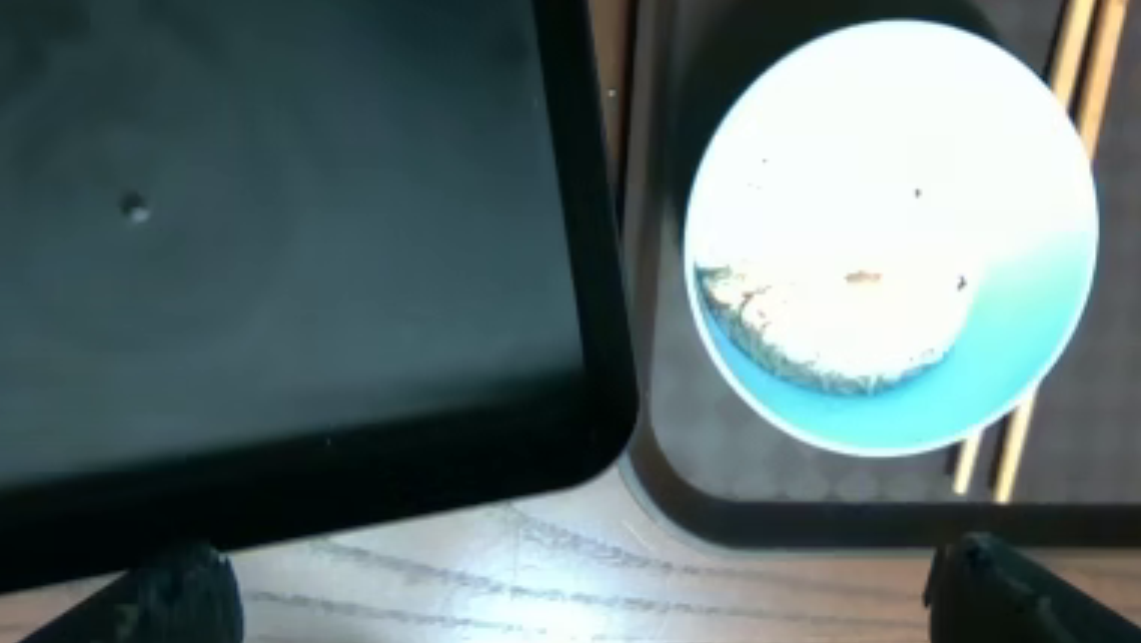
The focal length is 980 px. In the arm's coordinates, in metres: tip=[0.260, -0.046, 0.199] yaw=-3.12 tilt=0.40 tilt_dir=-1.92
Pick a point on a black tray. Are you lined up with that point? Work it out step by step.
Black tray: at (112, 229)
Going straight down, the gripper lands at: (469, 299)
Offset right in the image ≈ -0.106 m
Offset up in the image ≈ 0.021 m
Image right, in the arm's axes = (cos(yaw), sin(yaw)) = (cos(-3.12), sin(-3.12)) = (-1.000, -0.022)
Image up, in the arm's axes = (-sin(yaw), cos(yaw)) = (0.022, -1.000)
Move = offset right × image right + offset up × image up = -0.106 × (-1.000, -0.022) + 0.021 × (0.022, -1.000) = (0.106, -0.019) m
New position = tip + move = (0.260, -0.046) + (0.106, -0.019) = (0.366, -0.065) m
Distance to move = √(0.106² + (-0.019)²) = 0.108 m
Lined up (within 0.02 m)? 0.108 ≥ 0.02, so no
